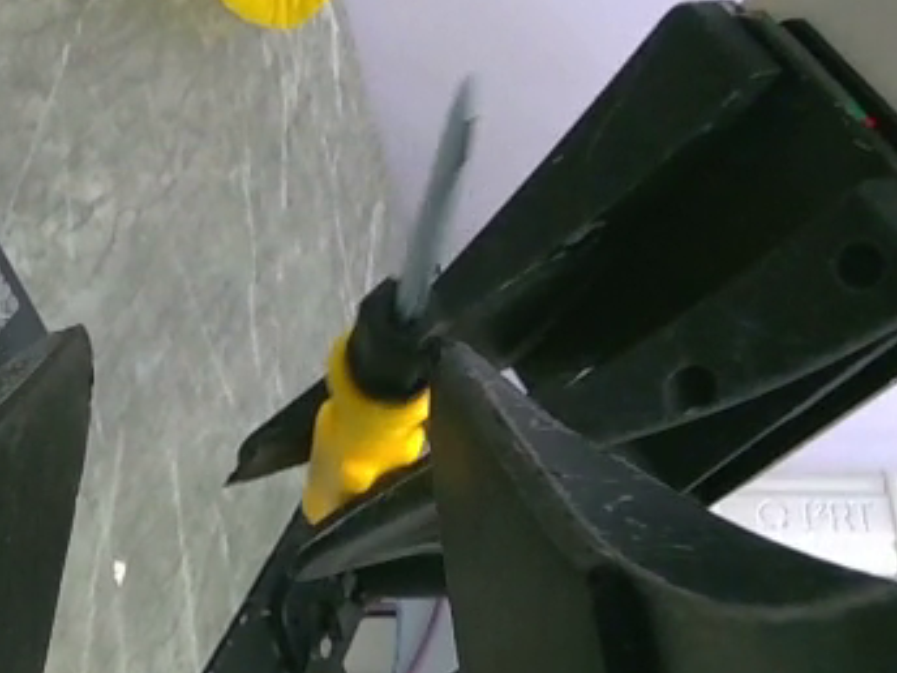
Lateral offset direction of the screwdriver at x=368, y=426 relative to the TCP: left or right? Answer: Right, as far as I can tell.
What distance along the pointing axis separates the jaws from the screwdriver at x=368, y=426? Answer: 7 millimeters.
